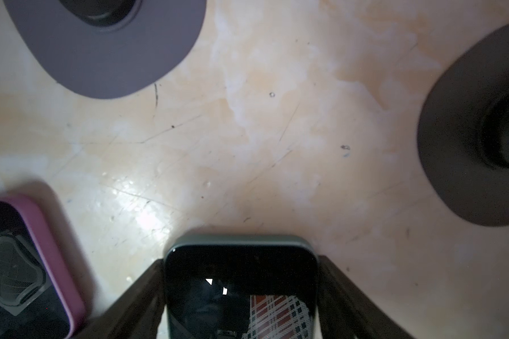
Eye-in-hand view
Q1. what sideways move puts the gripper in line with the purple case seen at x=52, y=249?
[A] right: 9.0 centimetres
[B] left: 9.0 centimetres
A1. [B]

